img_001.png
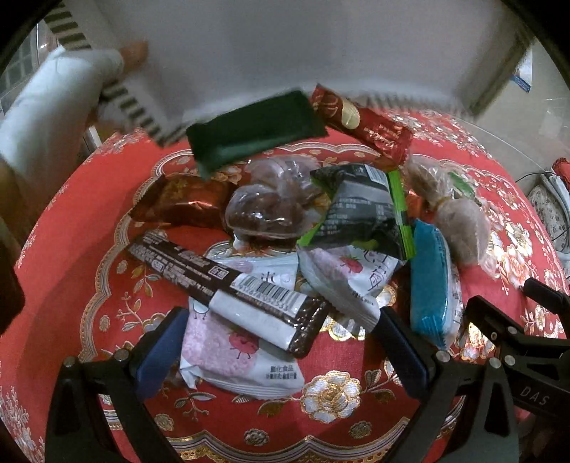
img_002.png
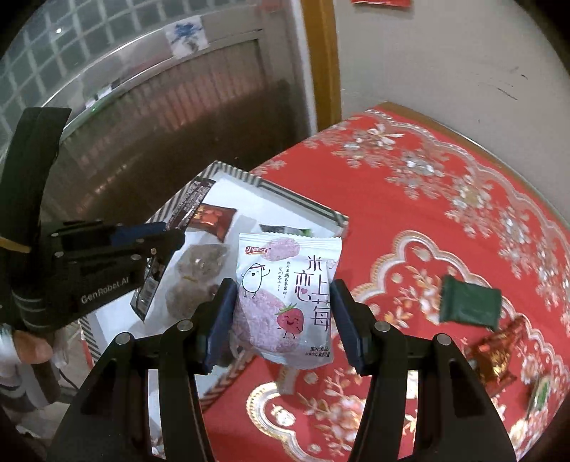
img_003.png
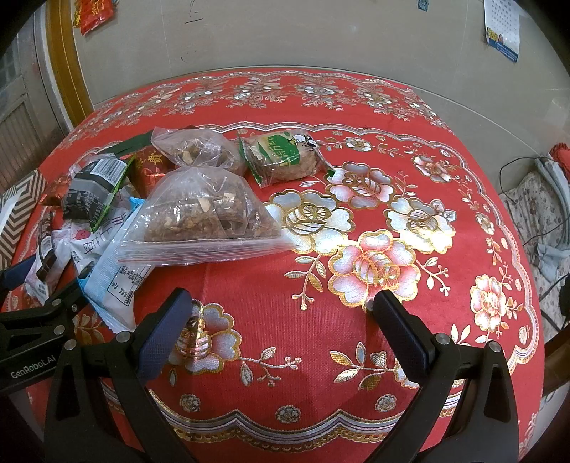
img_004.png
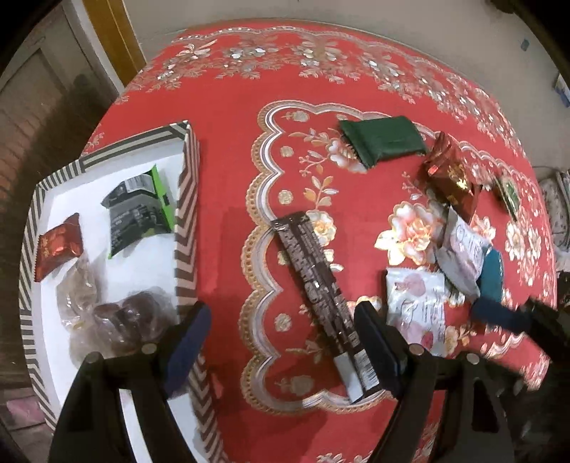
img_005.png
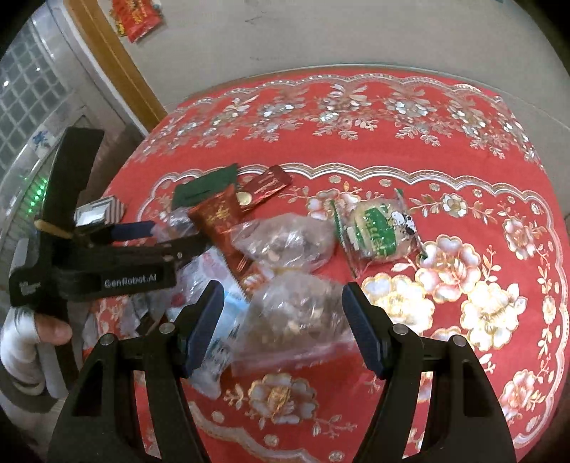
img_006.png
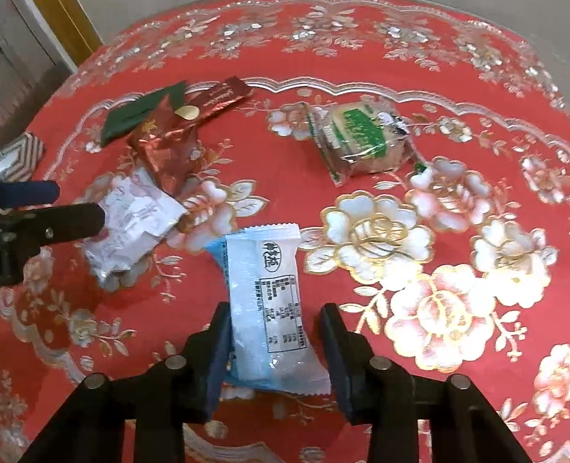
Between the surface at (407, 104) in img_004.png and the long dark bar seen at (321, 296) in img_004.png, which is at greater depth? the surface at (407, 104) in img_004.png
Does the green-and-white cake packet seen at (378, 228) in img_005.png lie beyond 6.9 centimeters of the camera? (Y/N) Y
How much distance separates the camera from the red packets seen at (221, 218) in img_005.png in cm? about 18.3 centimeters
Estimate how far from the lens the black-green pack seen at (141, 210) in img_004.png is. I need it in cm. about 12.4 centimeters
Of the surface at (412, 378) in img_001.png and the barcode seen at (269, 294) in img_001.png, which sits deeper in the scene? the barcode seen at (269, 294) in img_001.png
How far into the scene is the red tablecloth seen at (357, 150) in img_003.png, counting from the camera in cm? about 19.6 centimeters
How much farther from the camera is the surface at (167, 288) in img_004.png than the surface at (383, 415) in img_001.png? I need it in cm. 5.8 centimeters
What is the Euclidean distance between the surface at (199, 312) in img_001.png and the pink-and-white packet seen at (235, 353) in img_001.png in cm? about 2.8 centimeters
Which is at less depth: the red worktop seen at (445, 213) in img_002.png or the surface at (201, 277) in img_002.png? the surface at (201, 277) in img_002.png
